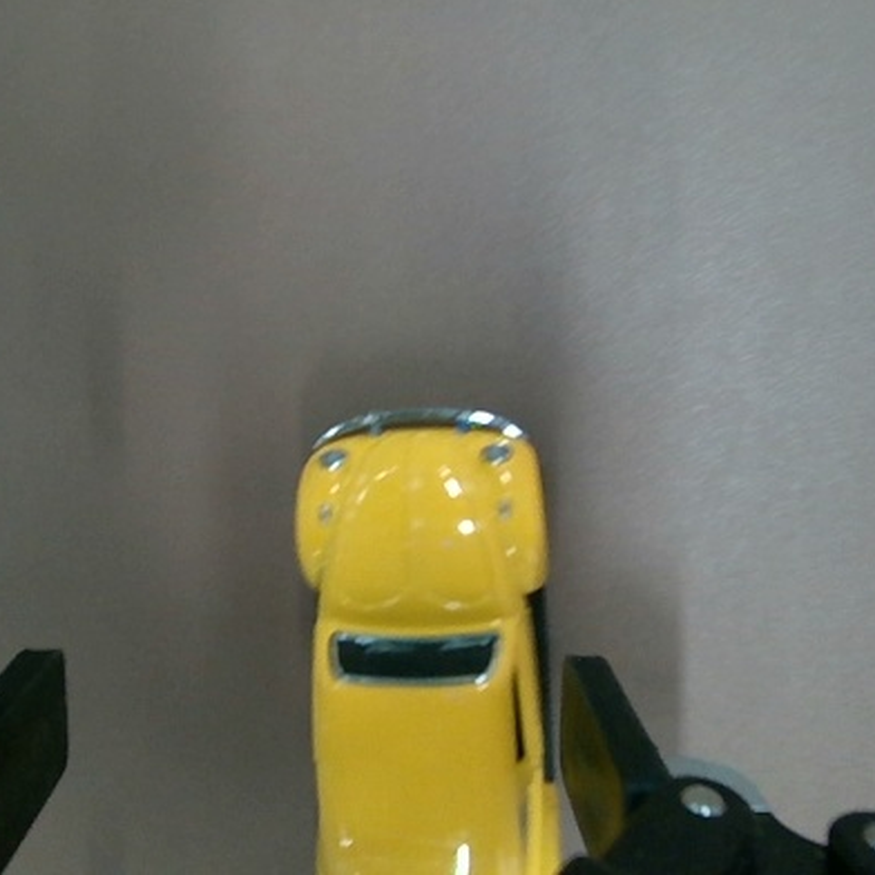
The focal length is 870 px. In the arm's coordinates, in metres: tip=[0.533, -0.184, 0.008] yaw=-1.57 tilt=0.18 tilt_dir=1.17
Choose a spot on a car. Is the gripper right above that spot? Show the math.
Car: at (422, 655)
Where the gripper would land: (316, 676)
Offset right in the image ≈ 0.022 m
Offset up in the image ≈ 0.010 m
Image right, in the arm's axes = (cos(yaw), sin(yaw)) = (cos(-1.57), sin(-1.57)) = (0.001, -1.000)
Image up, in the arm's axes = (-sin(yaw), cos(yaw)) = (1.000, 0.001)
Move = offset right * image right + offset up * image up = 0.022 * (0.001, -1.000) + 0.010 * (1.000, 0.001) = (0.010, -0.022) m
Target = tip + move = (0.533, -0.184) + (0.010, -0.022) = (0.543, -0.206) m
Distance to move = sqrt(0.010^2 + (-0.022)^2) = 0.024 m
Lined up (within 0.02 m)? 0.024 >= 0.02, so no
